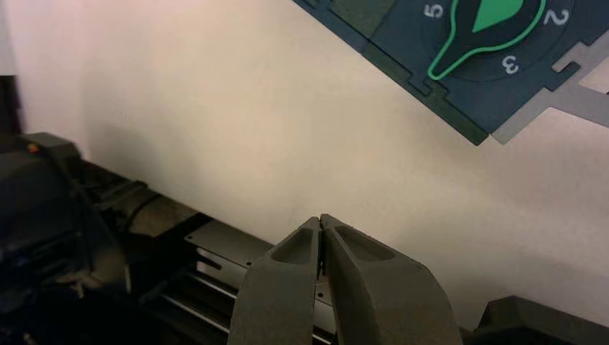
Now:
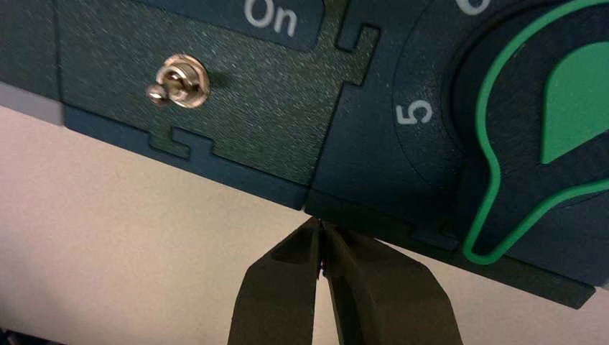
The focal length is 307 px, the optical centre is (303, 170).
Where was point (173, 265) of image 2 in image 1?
[289, 140]
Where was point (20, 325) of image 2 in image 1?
[164, 185]
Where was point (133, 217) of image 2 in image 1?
[270, 98]
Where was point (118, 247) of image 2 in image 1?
[252, 123]
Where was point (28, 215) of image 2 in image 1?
[196, 95]
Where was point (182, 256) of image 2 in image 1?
[297, 133]
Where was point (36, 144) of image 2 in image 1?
[218, 39]
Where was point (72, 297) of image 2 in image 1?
[206, 164]
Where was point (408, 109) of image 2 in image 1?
out of view
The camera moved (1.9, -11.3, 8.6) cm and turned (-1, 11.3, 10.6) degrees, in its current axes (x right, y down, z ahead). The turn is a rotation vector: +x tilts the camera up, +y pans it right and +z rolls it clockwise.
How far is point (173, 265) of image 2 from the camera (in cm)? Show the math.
Same point in image 1: (289, 140)
Lens distortion: small
Corrected for the turn = (289, 140) rotated by (1, -11.3, -10.6) degrees = (221, 142)
Shift in y = 142 - 265 = -123 px
Pixels from centre = 142 - 170 = -28 px
Depth = (focal length · move down - pixels from centre · move ahead) / shift = (307 · (-11.3) - (-28) · 8.6) / (-123) = (-3469.1 - (-240.8)) / (-123) = -3228.3 / (-123) = 26.2 cm
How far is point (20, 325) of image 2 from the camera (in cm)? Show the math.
Same point in image 1: (164, 185)
Lens distortion: small
Corrected for the turn = (164, 185) rotated by (1, -11.3, -10.6) degrees = (89, 215)
Shift in y = 215 - 325 = -110 px
Pixels from centre = 215 - 170 = 45 px
Depth = (focal length · move down - pixels from centre · move ahead) / shift = (307 · (-11.3) - 45 · 8.6) / (-110) = (-3469.1 - 387) / (-110) = -3856.1 / (-110) = 35.1 cm
